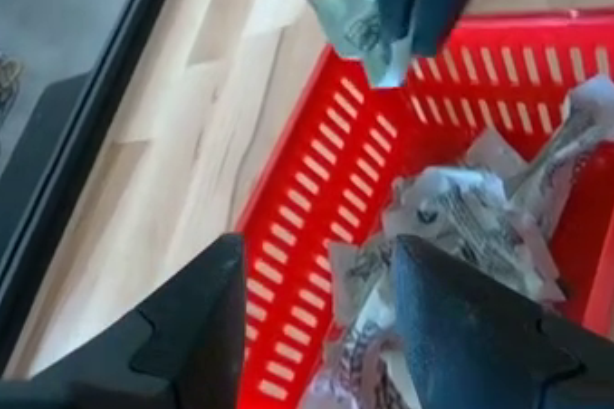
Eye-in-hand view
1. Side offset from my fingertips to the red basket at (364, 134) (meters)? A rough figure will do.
right 0.03 meters
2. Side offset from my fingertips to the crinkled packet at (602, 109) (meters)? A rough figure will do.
right 0.09 meters
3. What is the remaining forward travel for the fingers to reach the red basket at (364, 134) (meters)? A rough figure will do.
approx. 0.12 meters
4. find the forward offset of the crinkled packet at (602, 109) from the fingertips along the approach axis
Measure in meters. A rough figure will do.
approx. 0.07 meters
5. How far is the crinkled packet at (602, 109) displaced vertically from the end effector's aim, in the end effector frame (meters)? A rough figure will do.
up 0.01 meters
